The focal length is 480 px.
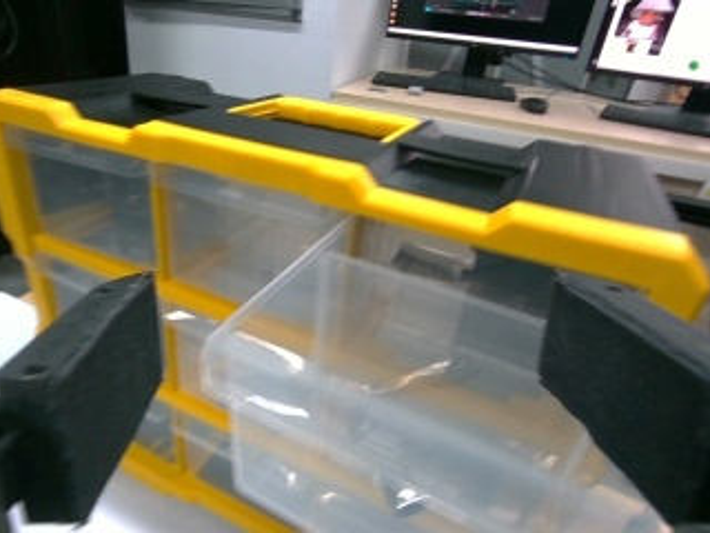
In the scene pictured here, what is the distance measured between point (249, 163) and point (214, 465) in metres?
0.257

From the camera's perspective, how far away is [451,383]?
0.661 ft

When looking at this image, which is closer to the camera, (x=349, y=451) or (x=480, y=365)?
(x=349, y=451)

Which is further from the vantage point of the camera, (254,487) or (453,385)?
(453,385)

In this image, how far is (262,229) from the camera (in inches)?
9.88

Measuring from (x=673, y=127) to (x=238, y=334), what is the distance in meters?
1.371

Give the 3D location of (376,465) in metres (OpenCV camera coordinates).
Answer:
(0.006, 0.057, 0.139)

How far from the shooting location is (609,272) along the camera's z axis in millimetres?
185

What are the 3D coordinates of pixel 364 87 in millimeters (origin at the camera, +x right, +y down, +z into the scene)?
(24, -478, 1295)

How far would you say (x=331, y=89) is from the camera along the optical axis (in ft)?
4.124

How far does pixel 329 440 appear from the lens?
0.460 ft

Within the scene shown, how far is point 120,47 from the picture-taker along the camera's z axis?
5.803 feet

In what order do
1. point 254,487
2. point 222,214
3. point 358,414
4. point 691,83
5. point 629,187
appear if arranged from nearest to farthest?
point 358,414
point 254,487
point 629,187
point 222,214
point 691,83

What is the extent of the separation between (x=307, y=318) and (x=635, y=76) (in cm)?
135.7

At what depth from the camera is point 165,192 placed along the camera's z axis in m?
0.265

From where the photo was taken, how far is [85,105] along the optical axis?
28.3 centimetres

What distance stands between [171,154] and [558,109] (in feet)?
4.130
